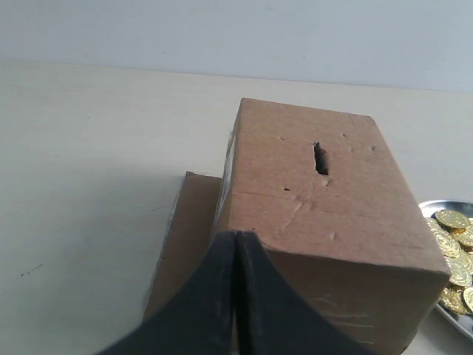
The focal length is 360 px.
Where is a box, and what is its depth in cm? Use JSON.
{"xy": [325, 214], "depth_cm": 23.8}
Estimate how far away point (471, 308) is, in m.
0.315
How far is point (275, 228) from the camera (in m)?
0.222
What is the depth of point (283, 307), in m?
0.074
